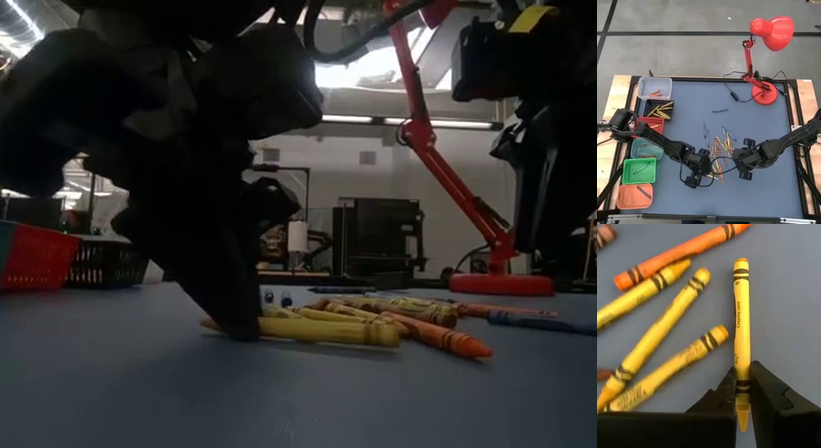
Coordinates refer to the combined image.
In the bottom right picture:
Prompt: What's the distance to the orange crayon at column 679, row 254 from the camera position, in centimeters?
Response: 10.6 centimeters

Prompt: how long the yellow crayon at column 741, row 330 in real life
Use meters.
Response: 0.086 meters

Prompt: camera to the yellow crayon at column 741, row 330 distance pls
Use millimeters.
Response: 99 millimeters

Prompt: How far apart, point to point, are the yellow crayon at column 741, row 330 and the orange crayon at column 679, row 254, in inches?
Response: 2.1 inches

